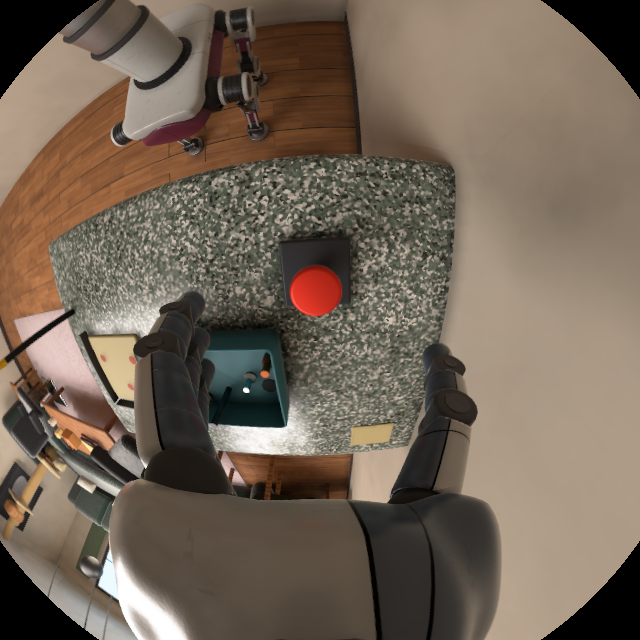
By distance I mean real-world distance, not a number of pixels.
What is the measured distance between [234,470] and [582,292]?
253.4 cm

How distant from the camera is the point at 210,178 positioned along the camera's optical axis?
0.815ft

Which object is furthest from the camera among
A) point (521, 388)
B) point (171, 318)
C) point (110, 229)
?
point (110, 229)

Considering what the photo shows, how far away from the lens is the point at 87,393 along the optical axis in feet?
5.019

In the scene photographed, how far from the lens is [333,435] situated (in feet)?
1.497

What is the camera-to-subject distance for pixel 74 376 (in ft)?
4.717

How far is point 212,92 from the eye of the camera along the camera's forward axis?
0.357 m

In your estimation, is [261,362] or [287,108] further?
[287,108]

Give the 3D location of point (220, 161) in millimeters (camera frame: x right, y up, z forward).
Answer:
(-462, 736, 847)

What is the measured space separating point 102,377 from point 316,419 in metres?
0.525

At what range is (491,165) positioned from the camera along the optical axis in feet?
0.553

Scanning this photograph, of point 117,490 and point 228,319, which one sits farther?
point 117,490

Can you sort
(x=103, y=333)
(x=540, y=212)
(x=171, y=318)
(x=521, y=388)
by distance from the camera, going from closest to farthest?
(x=171, y=318) < (x=540, y=212) < (x=521, y=388) < (x=103, y=333)

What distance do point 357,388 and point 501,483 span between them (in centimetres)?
28.1

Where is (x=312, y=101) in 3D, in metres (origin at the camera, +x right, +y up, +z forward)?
(-0.034, 0.986, 0.732)

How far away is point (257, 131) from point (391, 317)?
967 millimetres

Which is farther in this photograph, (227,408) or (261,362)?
(227,408)

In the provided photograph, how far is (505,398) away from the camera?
18.8 cm

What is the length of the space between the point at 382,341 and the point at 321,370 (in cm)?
10.9

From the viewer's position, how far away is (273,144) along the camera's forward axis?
82.7 centimetres

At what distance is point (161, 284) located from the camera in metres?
0.309

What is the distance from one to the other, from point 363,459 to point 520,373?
1.217 m

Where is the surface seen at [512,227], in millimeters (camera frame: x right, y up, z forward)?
(192, 92, 166)
